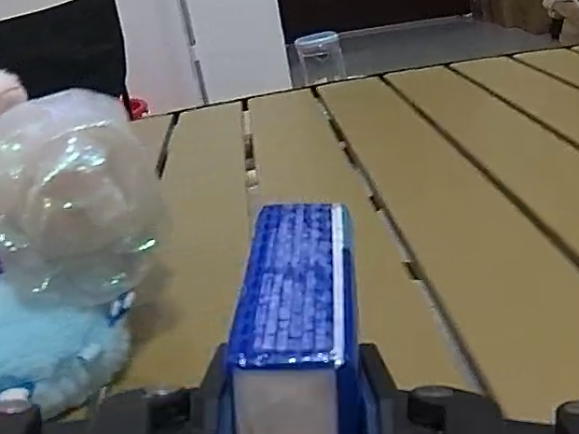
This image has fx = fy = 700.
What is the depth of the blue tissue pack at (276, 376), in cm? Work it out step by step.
Physical span ≈ 2.0 cm
Edges: (230, 377), (358, 375)
Apparent span = √((358 − 230)² + (377 − 375)²) = 128 px
Distance from the camera = focal length × physical span / apparent span = 700 × 2.0 / 128 = 10.9 cm
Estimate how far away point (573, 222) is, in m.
0.279
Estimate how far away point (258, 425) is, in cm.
10.8
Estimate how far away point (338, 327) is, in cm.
11.6
